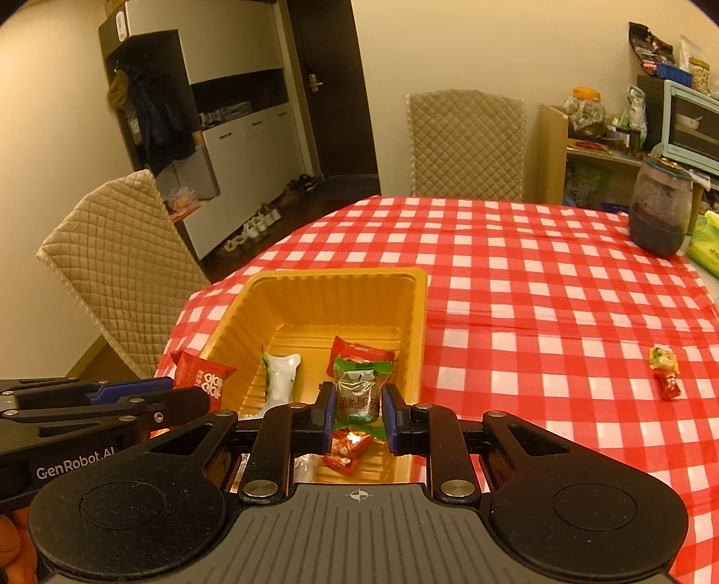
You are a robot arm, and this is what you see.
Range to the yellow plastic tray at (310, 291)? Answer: Maybe 15.9 inches.
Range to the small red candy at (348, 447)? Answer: Maybe 10.6 inches.
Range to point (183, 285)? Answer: Maybe 38.4 inches.
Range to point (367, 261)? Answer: Maybe 20.6 inches.
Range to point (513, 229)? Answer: Maybe 21.1 inches.
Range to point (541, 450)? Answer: Maybe 2.8 inches.
